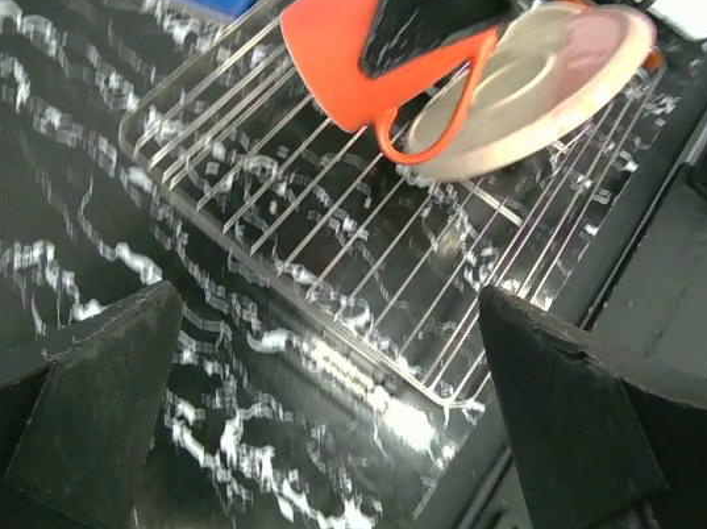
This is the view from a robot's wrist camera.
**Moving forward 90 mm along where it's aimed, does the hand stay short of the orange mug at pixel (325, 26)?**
Yes.

